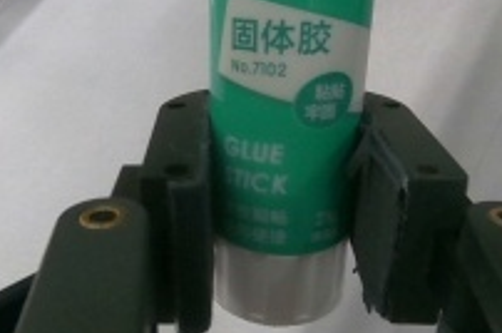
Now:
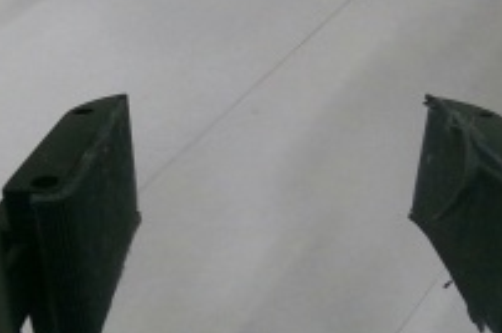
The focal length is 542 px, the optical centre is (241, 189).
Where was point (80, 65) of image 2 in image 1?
[0, 162]
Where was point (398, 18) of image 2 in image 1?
hidden
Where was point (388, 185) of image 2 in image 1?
hidden
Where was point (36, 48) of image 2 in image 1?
out of view
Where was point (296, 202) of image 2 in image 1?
hidden
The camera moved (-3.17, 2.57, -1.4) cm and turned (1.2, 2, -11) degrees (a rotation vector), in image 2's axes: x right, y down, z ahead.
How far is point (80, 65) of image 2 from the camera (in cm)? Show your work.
In image 1: (0, 162)
Lens distortion: small
Without the rotation = (0, 162) rotated by (-1.2, -2, 11) degrees = (-14, 125)
Shift in x = -14 − 80 = -94 px
Pixels from centre = -14 − 241 = -255 px
Depth = (focal length × move right − pixels from centre × move ahead) ÷ shift = (542 × (-3.17) − (-255) × (-1.4)) ÷ (-94) = (-1718.14 − 357) ÷ (-94) = -2075.14 ÷ (-94) = 22.1 cm
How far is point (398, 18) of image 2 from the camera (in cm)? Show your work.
In image 1: hidden, so can't triangulate
Depth ≈ 22.0 cm
